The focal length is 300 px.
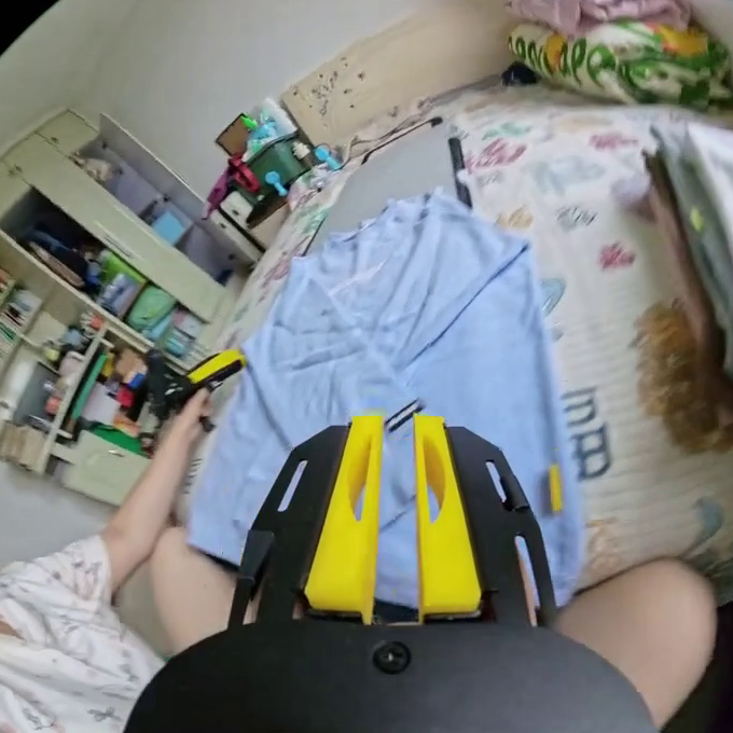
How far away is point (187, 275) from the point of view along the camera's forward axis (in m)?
2.676

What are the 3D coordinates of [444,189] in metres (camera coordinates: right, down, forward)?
(0.174, -0.427, 0.660)

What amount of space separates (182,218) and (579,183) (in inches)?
139.96

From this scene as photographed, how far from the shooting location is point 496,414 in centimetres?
29.9

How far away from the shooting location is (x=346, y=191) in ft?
3.813

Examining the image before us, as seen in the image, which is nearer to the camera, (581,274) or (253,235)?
(581,274)

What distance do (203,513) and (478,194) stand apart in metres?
0.846

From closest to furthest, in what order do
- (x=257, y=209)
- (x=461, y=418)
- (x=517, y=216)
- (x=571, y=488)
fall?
(x=571, y=488) < (x=461, y=418) < (x=517, y=216) < (x=257, y=209)

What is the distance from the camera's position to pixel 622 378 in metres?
0.246

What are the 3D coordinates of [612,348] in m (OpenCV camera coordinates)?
(0.266, -0.031, 0.269)

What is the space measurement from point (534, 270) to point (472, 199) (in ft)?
0.925

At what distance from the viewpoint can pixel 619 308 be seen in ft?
0.942

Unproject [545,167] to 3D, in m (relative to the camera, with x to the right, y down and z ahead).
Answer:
(0.369, -0.451, 0.527)

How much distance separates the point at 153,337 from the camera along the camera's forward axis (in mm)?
2428

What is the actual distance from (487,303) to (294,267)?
24.27 inches

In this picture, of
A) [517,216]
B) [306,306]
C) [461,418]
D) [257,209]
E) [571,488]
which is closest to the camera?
[571,488]

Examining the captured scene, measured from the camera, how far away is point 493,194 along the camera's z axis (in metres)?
0.556

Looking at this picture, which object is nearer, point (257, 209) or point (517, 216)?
point (517, 216)

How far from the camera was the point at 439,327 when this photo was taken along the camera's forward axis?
403 millimetres

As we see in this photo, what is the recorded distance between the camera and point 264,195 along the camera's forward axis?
2.217 meters

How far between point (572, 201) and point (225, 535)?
0.826 metres

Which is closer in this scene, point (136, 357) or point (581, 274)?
point (581, 274)

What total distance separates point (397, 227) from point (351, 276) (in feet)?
0.499
